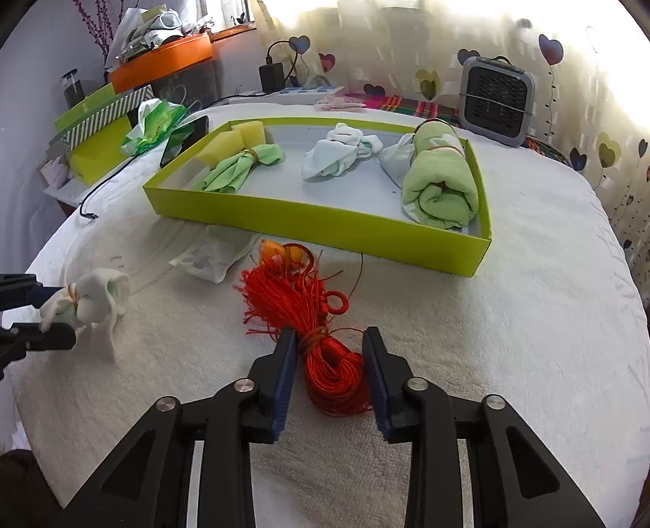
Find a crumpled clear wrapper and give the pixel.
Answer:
(209, 255)

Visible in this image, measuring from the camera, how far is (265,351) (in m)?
0.128

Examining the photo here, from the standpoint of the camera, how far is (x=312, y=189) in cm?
21.1

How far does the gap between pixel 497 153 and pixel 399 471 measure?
358mm

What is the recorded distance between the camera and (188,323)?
14.1 centimetres

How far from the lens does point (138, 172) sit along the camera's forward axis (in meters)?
0.309

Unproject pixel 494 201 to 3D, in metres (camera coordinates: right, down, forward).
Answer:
(0.155, -0.058, 0.199)

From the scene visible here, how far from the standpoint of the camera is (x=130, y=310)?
0.490ft

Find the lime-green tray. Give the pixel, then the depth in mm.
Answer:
(312, 227), 161 mm

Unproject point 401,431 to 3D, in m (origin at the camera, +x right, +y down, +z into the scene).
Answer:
(0.022, 0.049, 0.063)

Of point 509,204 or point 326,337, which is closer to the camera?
point 326,337

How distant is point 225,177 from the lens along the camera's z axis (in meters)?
0.214

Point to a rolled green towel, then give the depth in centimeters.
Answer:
(440,182), 15.1 centimeters

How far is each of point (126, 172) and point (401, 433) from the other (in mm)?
483

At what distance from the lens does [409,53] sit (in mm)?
372

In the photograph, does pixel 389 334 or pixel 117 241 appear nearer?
pixel 389 334

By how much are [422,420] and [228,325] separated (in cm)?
11.4

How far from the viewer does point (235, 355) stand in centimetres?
12.7

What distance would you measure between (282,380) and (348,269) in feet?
0.295

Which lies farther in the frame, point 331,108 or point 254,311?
point 331,108
